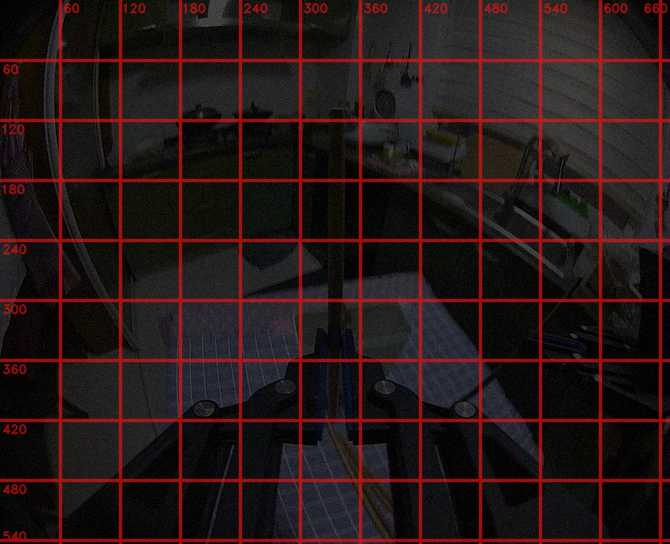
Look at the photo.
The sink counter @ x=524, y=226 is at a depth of eighty-five centimetres.
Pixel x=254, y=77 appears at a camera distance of one hundred fifty-two centimetres.
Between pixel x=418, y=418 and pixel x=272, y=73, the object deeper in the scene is pixel x=272, y=73.
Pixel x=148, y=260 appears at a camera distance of one hundred forty-four centimetres.
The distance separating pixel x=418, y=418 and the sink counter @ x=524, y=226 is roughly one hundred fourteen centimetres.
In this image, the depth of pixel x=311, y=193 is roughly one hundred sixty-one centimetres.
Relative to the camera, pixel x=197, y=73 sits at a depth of one hundred twenty-four centimetres.
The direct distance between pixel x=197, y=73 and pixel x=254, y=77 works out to forty-seven centimetres.
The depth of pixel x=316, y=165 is one hundred forty-five centimetres.
